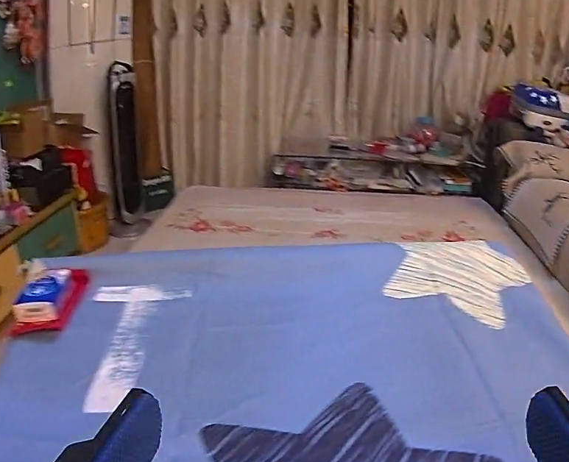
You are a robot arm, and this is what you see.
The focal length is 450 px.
- Give me the depth of the surface at (147, 157). I need it in m.
- 2.77 m
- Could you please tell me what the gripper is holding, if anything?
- Nothing
- the depth at the blue tablecloth at (284, 315) (m)?
- 0.46 m
- Which is the more faraway one, the surface at (405, 97) or the blue star cloth at (313, 346)?
- the surface at (405, 97)
- How far is the surface at (521, 42) from where the picture was taken (m)?
- 2.51 m
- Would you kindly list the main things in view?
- Blue cloth with stars, curtains, cluttered shelf, sofa, drawers, boxes, red and blue packet, gripper tips
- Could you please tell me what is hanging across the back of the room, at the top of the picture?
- It is a set of long, light-coloured curtains.
